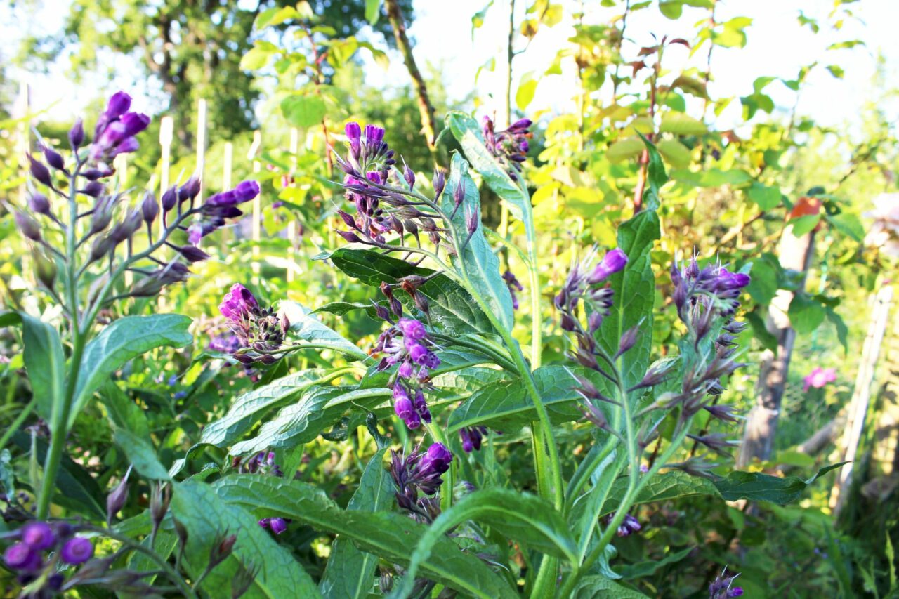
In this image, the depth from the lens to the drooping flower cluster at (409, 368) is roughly 46.0 centimeters.
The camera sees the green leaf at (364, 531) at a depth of 40.8 centimeters.
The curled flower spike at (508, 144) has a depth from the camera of 62.3 centimeters.
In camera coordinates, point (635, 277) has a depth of 47.6 centimeters.
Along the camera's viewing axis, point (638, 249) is 47.8 centimeters out.
